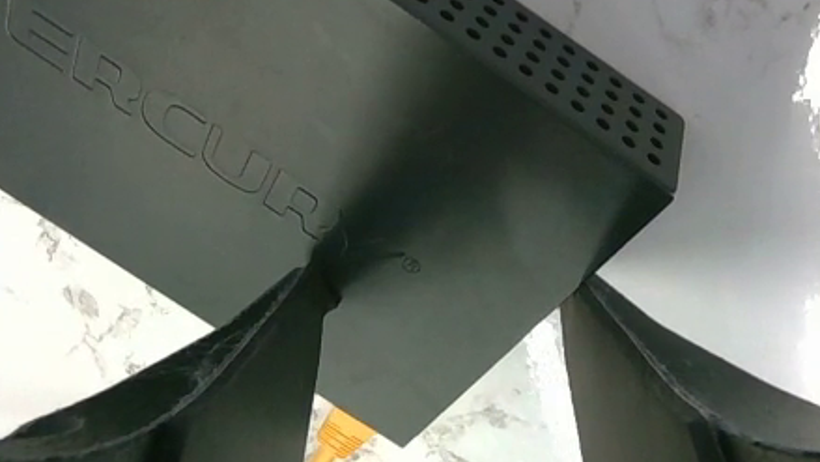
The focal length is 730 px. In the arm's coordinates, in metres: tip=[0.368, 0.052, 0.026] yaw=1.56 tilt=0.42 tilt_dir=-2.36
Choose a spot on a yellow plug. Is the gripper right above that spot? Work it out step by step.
Yellow plug: at (342, 434)
Going straight down, the gripper lands at: (439, 285)
Offset right in the image ≈ -0.030 m
Offset up in the image ≈ -0.066 m
Image right, in the arm's axes = (cos(yaw), sin(yaw)) = (cos(1.56), sin(1.56)) = (0.011, 1.000)
Image up, in the arm's axes = (-sin(yaw), cos(yaw)) = (-1.000, 0.011)
Move = offset right × image right + offset up × image up = -0.030 × (0.011, 1.000) + (-0.066) × (-1.000, 0.011) = (0.066, -0.031) m
New position = tip + move = (0.368, 0.052) + (0.066, -0.031) = (0.434, 0.021) m
Length of the move = √(0.066² + (-0.031)²) = 0.073 m
Lined up (within 0.02 m)? 0.073 ≥ 0.02, so no
